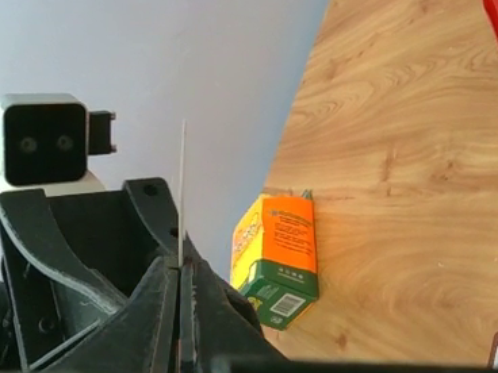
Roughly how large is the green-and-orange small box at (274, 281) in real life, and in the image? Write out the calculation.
Physical size ≈ 14.4 cm
Edges: (272, 196), (276, 328)
Apparent size = sqrt((276 - 272)^2 + (328 - 196)^2) = 132 px
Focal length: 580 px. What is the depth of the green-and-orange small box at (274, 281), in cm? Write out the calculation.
Distance = focal length * physical size / apparent size = 580 * 14.4 / 132 = 63.3 cm
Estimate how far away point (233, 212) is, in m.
0.888
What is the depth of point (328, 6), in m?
0.868
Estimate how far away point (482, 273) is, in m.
0.385
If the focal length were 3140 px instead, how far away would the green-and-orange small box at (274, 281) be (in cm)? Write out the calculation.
Distance = focal length * physical size / apparent size = 3140 * 14.4 / 132 = 342.5 cm
